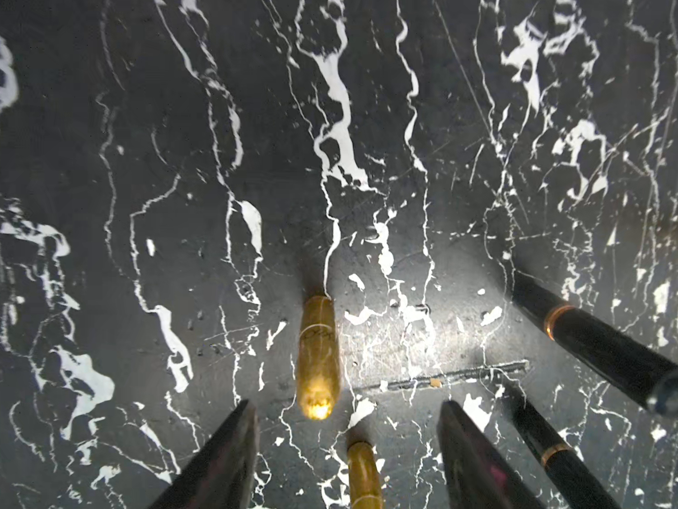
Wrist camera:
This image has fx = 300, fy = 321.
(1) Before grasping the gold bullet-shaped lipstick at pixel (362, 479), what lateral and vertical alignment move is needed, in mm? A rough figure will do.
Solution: 6 mm to the right, 105 mm down
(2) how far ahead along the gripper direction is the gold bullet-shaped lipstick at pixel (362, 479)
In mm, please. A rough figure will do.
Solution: about 38 mm
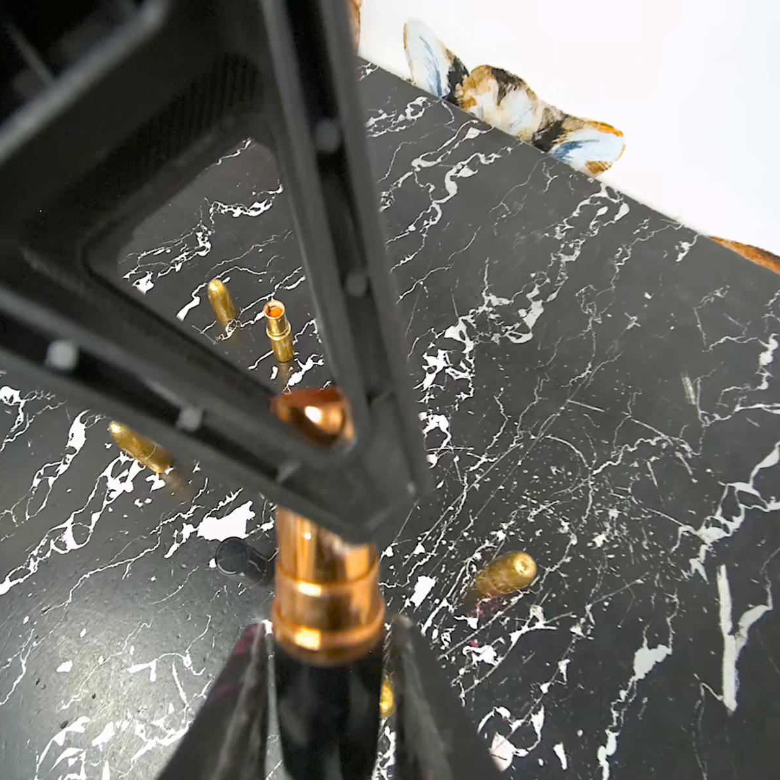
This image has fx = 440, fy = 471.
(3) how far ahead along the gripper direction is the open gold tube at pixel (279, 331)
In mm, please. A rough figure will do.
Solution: about 267 mm
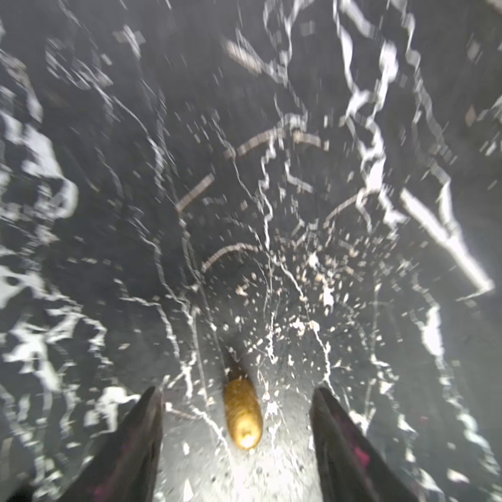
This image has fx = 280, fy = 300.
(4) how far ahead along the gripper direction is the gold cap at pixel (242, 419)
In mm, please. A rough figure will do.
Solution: about 16 mm
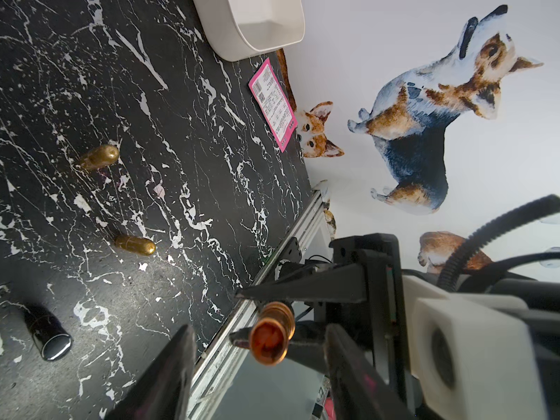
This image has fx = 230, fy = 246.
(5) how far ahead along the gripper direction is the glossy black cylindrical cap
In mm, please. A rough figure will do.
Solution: about 60 mm
